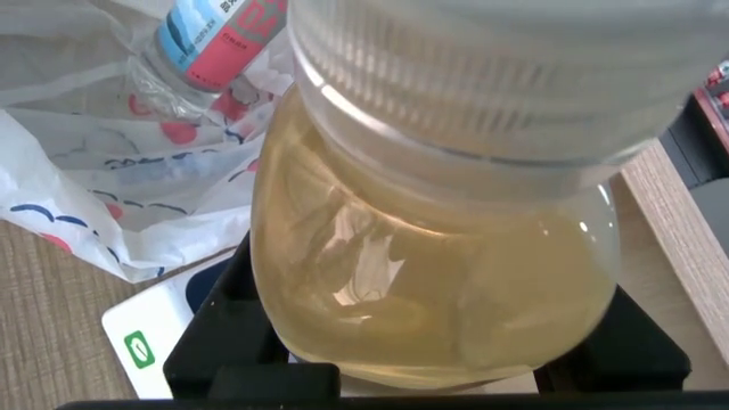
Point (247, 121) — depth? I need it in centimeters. Around 33.3 centimeters
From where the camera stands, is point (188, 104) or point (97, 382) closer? Point (97, 382)
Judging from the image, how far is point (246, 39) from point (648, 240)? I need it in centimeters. Around 29.2 centimeters
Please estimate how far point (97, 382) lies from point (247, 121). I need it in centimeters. Around 22.1 centimeters
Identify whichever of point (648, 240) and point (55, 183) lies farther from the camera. Point (648, 240)
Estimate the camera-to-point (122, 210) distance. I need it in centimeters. Around 21.1 centimeters
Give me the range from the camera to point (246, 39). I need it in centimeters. Around 22.6 centimeters
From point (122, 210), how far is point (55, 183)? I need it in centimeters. Around 6.6 centimeters
